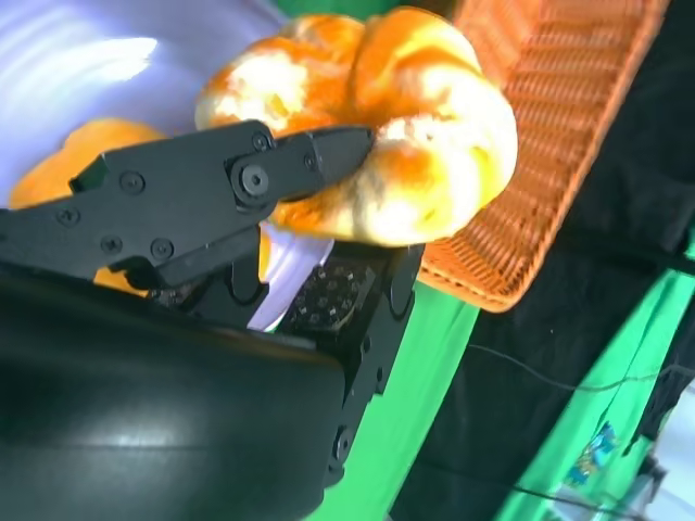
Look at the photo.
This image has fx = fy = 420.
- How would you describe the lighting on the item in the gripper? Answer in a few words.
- Very bright, with overexposed highlights.
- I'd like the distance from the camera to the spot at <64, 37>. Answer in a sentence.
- It's 17 cm away.
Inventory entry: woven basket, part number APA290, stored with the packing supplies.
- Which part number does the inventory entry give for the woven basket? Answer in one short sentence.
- The part number is APA290.
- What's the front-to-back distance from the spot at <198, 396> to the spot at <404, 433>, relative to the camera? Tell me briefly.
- About 37 cm.
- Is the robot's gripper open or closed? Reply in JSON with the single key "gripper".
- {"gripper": "open"}
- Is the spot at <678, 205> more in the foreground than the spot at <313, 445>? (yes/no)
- No.
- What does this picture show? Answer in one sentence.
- A black gripper holds a glossy, golden-brown bread-like item beside an orange-brown woven basket, with a pale purplish container behind it and green and black material below.
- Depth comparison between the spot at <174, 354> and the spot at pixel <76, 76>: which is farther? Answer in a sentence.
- The spot at pixel <76, 76> is farther.
